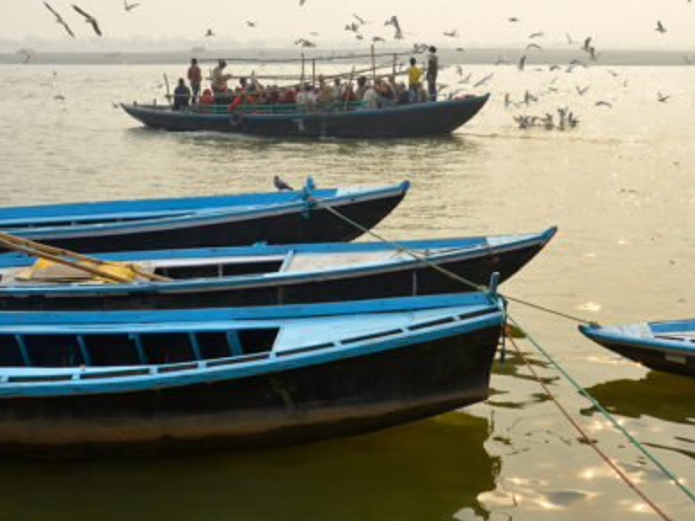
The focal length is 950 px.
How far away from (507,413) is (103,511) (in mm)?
3732

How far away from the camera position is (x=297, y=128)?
105 ft

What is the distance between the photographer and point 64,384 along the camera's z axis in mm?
7602

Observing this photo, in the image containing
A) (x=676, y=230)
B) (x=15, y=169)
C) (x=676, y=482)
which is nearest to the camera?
(x=676, y=482)

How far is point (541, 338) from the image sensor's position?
10.9 metres

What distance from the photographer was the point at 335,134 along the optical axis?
31.7m

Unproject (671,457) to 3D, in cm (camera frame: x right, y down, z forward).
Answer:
(273, 167, 782)

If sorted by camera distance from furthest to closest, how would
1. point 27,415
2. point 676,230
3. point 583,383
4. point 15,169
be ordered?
1. point 15,169
2. point 676,230
3. point 583,383
4. point 27,415

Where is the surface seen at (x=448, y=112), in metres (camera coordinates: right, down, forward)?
(3.37, -4.90, 31.41)

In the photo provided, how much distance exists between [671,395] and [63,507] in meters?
5.65

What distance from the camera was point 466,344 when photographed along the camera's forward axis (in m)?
7.84

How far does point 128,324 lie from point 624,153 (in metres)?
23.3

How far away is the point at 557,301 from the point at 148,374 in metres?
6.41

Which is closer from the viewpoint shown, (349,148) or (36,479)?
(36,479)

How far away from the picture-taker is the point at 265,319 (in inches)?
338

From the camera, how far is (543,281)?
13.3m

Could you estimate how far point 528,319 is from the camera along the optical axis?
11715 mm

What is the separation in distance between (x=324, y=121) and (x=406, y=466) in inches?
956

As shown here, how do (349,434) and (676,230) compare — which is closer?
(349,434)

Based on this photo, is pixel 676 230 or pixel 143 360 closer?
pixel 143 360

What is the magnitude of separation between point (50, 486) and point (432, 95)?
26412 mm

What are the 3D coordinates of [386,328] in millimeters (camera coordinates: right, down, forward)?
(329, 566, 7942)

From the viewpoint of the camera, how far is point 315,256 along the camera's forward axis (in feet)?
35.3
